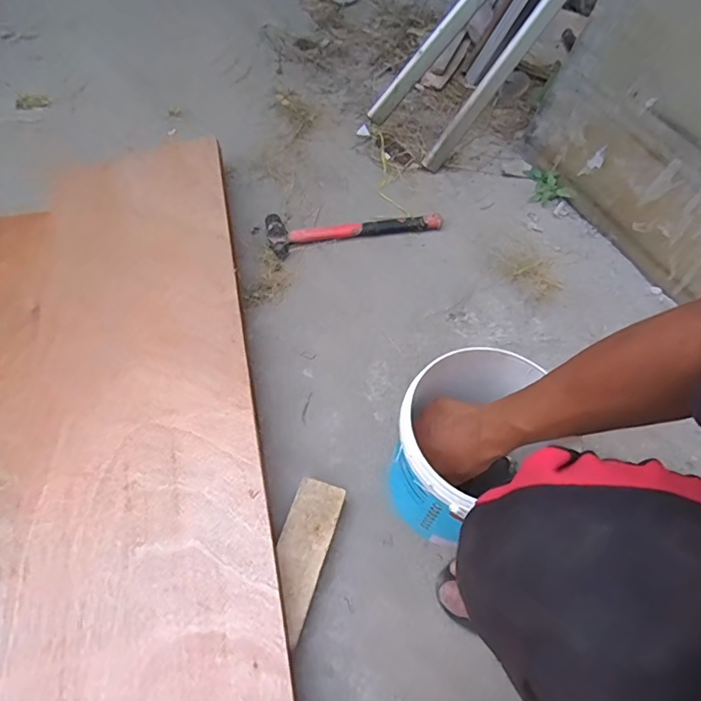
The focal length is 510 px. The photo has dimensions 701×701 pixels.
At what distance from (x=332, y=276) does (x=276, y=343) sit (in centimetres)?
15.7

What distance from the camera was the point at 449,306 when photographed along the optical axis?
0.803 meters

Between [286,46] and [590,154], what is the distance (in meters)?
0.683

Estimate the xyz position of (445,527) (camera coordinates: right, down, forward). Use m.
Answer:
(0.108, 0.201, 0.575)

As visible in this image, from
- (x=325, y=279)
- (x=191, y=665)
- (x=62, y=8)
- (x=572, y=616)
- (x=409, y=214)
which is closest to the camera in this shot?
(x=572, y=616)

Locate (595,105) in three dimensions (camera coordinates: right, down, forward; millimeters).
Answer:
(419, -421, 870)

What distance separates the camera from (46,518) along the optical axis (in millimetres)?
579

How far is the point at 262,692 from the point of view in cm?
46.7

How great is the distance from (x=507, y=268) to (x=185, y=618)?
67.1 cm

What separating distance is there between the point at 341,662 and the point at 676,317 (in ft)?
1.519

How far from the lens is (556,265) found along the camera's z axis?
84.6cm

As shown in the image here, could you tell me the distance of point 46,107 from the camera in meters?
0.949

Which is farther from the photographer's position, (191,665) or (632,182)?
(632,182)

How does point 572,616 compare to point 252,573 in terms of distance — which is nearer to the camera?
point 572,616

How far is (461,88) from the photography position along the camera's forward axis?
1130 mm

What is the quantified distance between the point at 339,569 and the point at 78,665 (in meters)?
0.274

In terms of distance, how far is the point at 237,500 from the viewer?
56.4 cm

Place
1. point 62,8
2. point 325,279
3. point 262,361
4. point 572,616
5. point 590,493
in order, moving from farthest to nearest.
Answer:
1. point 62,8
2. point 325,279
3. point 262,361
4. point 590,493
5. point 572,616

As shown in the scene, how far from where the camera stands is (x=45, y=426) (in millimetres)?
640

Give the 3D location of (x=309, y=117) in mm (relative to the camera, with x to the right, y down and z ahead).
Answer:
(-83, -470, 1025)

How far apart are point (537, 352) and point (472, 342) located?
0.324ft

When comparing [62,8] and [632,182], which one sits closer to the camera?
[632,182]

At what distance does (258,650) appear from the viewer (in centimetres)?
48.5
